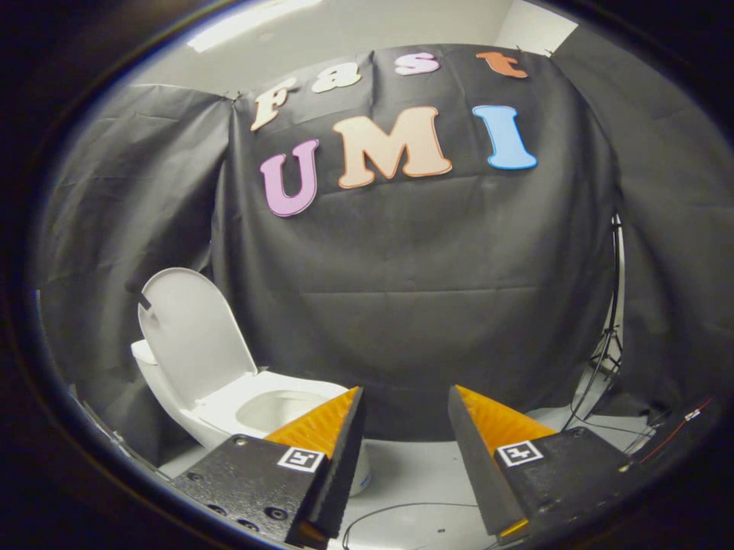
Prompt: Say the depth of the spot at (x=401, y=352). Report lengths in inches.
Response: I'd say 30.4 inches.

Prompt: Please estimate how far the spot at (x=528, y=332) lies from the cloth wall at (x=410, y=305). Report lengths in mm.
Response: The distance is about 399 millimeters.

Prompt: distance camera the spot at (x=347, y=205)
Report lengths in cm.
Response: I'd estimate 78.3 centimeters.

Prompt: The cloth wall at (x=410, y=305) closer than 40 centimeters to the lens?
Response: No

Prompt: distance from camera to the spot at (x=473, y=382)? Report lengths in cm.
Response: Depth: 71.1 centimeters.

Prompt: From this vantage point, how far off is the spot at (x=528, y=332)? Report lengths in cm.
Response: It's roughly 63.8 centimeters from the lens.

